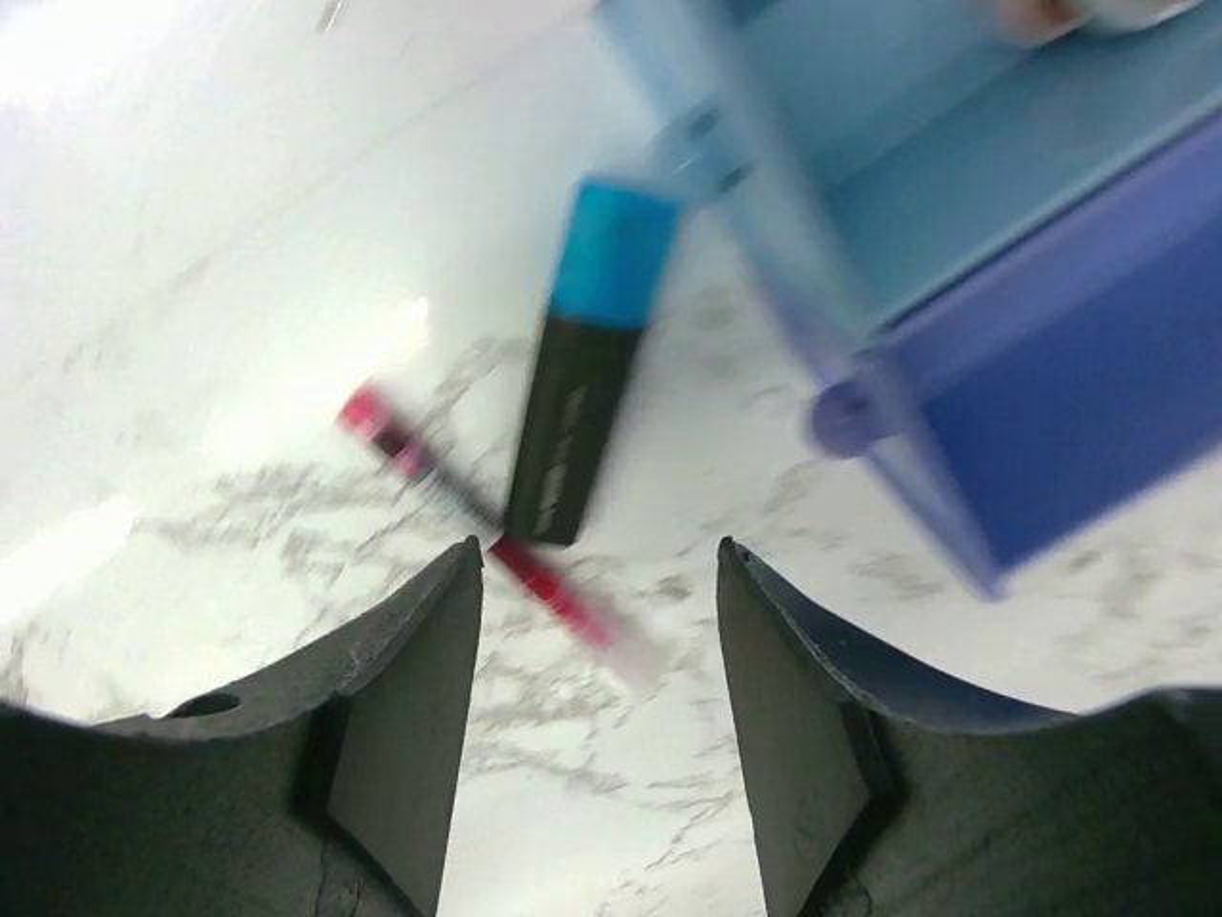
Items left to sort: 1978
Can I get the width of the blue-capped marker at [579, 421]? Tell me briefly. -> 2.6 centimeters
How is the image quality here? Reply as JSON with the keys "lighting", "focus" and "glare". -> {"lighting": "bright", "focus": "blurry in much of the scene, with the gripper jaws sharper", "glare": true}
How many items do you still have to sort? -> I still have 1978 items to sort.
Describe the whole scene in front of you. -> A black stick-like object with a bright blue cap lies on a white surface with grey marbling, touching or overlapping a thin pen-like object with red and pink parts. At the upper right is a light blue and purple plastic container with something inside it. My two dark gripper jaws reach in from the bottom corners.
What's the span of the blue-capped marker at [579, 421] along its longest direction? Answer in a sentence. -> My estimate is 10.4 centimeters.
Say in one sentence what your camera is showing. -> My gripper's two dark jaws are open over a white marbled surface with a few objects on it, and a blue and purple container stands at the upper right.
